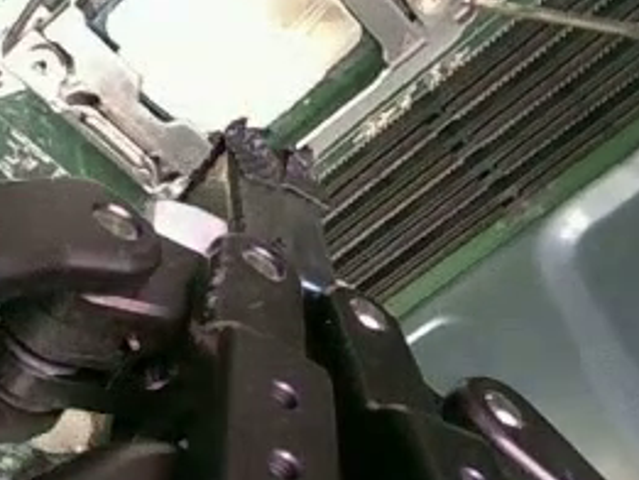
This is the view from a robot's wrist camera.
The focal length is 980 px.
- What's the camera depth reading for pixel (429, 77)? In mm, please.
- 223 millimetres
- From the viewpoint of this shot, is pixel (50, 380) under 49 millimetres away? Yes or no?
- no
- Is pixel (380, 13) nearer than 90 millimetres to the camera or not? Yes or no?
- no
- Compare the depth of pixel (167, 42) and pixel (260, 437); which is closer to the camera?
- pixel (260, 437)
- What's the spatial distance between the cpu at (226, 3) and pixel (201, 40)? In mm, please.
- 9 millimetres
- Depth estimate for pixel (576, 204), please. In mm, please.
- 246 millimetres
